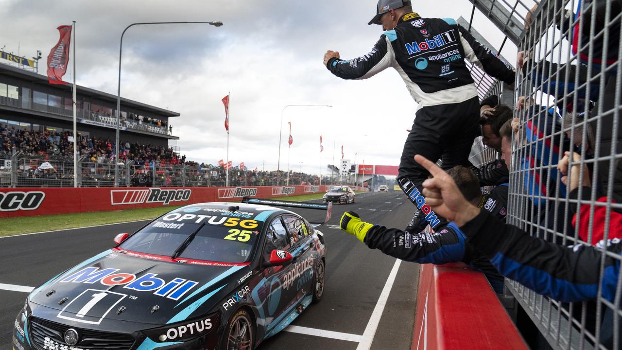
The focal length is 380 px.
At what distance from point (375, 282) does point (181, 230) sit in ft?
12.7

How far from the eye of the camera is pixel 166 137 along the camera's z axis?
47844 millimetres

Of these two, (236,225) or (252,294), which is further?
(236,225)

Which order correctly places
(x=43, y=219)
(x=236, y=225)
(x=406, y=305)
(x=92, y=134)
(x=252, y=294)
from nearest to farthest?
1. (x=252, y=294)
2. (x=236, y=225)
3. (x=406, y=305)
4. (x=43, y=219)
5. (x=92, y=134)

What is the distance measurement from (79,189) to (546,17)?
53.7ft

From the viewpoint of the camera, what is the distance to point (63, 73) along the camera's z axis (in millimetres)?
16312

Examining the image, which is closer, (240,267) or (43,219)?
(240,267)

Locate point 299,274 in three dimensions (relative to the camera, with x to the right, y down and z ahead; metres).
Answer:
(-0.15, 1.24, 4.70)

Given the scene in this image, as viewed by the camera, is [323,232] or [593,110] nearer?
[593,110]

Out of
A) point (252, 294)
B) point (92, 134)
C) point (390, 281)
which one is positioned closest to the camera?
point (252, 294)

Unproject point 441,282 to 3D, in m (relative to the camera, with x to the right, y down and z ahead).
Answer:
(0.85, 0.70, 2.48)

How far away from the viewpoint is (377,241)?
243 cm

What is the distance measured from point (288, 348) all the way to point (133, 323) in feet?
5.75

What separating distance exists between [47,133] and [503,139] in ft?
125

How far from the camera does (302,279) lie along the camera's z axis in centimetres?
480

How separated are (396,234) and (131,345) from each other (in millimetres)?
1956

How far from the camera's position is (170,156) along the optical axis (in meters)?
43.9

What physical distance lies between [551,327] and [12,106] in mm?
39350

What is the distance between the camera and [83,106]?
3778 centimetres

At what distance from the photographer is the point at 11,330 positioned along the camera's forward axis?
12.7 ft

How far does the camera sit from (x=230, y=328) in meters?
3.12

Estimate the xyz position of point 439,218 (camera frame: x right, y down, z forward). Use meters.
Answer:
(0.94, 0.32, 2.79)

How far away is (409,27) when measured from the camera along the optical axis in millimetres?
2811
